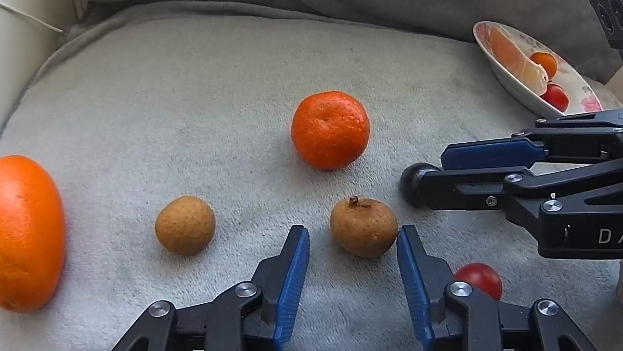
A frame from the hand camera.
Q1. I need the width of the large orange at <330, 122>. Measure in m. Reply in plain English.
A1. The large orange at <330, 122> is approximately 0.039 m in width.

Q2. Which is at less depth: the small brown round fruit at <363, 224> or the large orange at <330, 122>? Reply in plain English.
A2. Comparing the small brown round fruit at <363, 224> with the large orange at <330, 122>, the nearer to the camera is the small brown round fruit.

